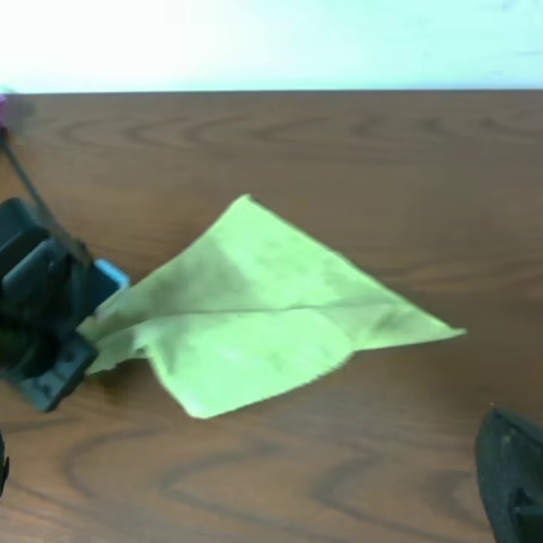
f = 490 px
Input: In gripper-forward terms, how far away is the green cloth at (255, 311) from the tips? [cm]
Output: 38.2 centimetres
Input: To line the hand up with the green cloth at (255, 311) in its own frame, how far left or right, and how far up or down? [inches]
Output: Right 0.9 inches; down 7.3 inches
